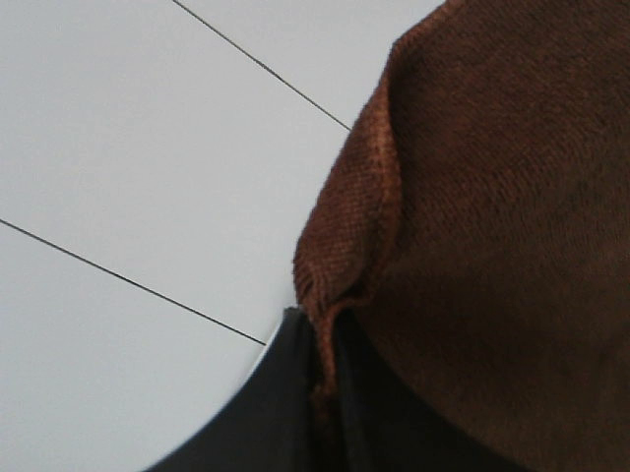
<question>what depth is pixel [438, 424] at
In mm, please.</question>
<answer>About 70 mm.</answer>
<question>what depth is pixel [38, 333] at
In mm, please.</question>
<answer>About 701 mm.</answer>
<question>what depth is pixel [187, 397] at
In mm, please.</question>
<answer>About 817 mm.</answer>
<question>what depth is pixel [272, 307] at
In mm, please.</question>
<answer>About 847 mm.</answer>
<question>what depth is pixel [289, 93] at
In mm, please.</question>
<answer>About 769 mm.</answer>
<question>what depth is pixel [42, 252] at
In mm, please.</question>
<answer>About 682 mm.</answer>
<question>Give me the range from the camera to pixel [254, 436]. In mm, please.</question>
<answer>About 68 mm.</answer>
<question>How far is pixel [42, 252] from pixel [254, 436]? In mm, please.</question>
<answer>About 716 mm.</answer>
